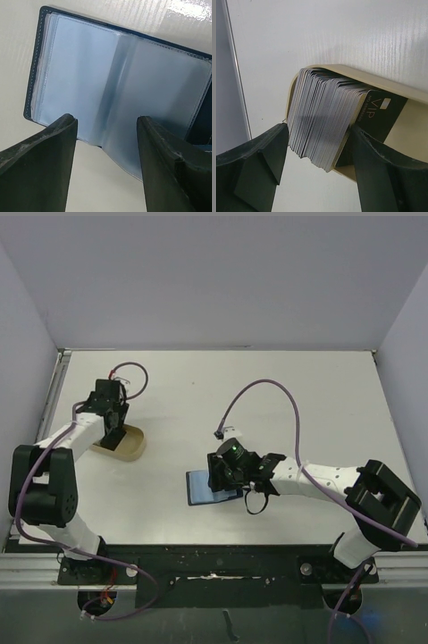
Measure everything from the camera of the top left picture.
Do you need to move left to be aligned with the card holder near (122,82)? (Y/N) N
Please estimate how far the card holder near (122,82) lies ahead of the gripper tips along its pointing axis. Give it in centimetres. ~3.5 centimetres
